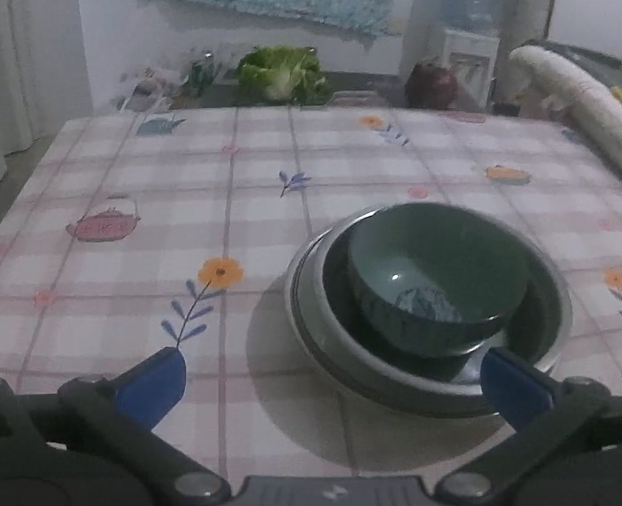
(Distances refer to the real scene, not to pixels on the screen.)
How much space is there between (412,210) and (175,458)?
0.908 feet

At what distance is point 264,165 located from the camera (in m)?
0.502

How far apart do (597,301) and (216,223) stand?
0.358m

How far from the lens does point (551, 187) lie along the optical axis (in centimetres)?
50.2

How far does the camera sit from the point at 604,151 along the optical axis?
61.8cm

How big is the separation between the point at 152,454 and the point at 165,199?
15.98 inches

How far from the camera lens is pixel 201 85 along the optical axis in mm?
1905

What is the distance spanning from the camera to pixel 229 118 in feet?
1.973

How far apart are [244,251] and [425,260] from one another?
0.153 meters

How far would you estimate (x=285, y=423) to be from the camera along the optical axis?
265 millimetres

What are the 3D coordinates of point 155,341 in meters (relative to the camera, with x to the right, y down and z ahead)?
(-0.111, 0.063, 0.307)

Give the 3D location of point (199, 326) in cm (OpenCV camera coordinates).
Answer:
(-8.1, 5.3, 32.2)

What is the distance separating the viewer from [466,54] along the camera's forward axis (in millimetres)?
1854

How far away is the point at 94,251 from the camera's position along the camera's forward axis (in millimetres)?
377

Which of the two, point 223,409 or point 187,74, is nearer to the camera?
point 223,409

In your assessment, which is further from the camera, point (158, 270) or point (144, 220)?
point (144, 220)

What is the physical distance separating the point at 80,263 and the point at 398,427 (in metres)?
0.293

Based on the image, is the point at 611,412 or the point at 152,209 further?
the point at 152,209

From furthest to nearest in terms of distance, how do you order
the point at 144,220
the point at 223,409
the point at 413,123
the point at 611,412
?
the point at 413,123 > the point at 144,220 > the point at 223,409 > the point at 611,412

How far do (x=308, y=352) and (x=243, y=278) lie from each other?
0.119 m

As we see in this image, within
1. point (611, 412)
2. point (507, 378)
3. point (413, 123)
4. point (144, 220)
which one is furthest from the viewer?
point (413, 123)

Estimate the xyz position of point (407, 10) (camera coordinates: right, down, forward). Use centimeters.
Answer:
(46.1, -118.2, 197.0)

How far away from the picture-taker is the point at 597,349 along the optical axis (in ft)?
1.015
